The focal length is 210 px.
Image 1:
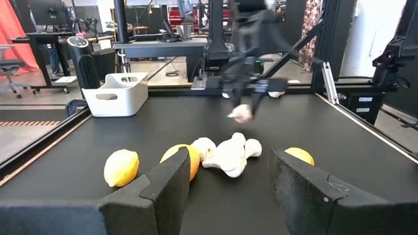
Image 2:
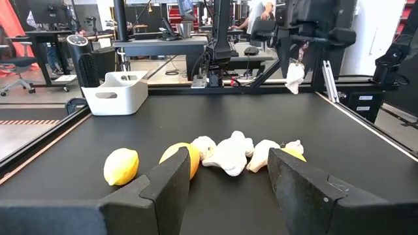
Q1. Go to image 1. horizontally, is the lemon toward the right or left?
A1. Left.

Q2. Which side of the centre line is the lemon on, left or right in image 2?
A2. Left.

